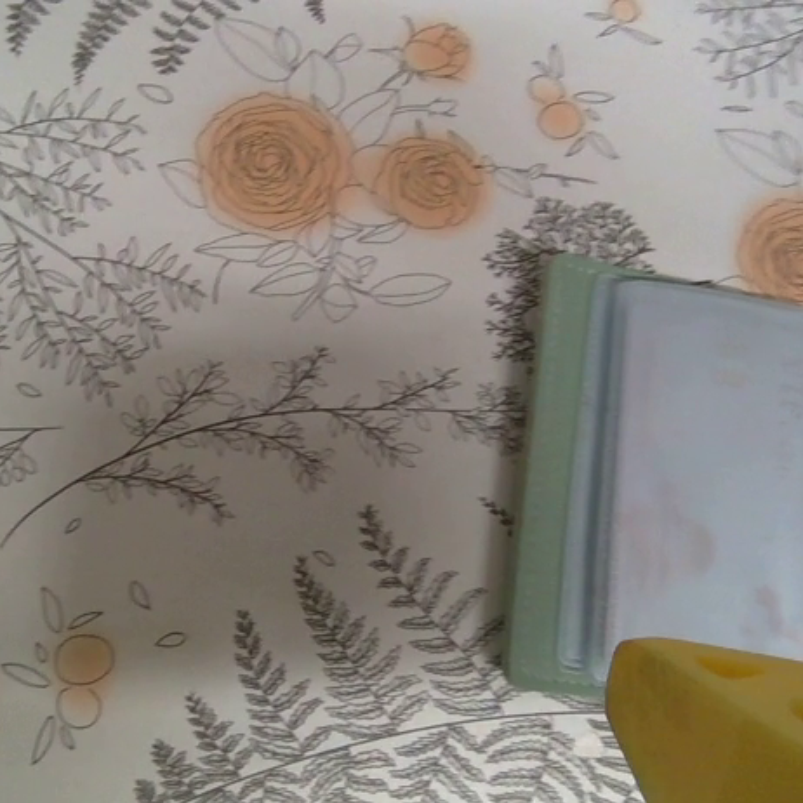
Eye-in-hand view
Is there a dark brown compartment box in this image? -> No.
Do you know how far the fingertips are from the holder at pixel (536, 504)? Reply in plain English. -> roughly 0.083 m
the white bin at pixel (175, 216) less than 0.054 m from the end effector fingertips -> I can't find the white bin in this picture.
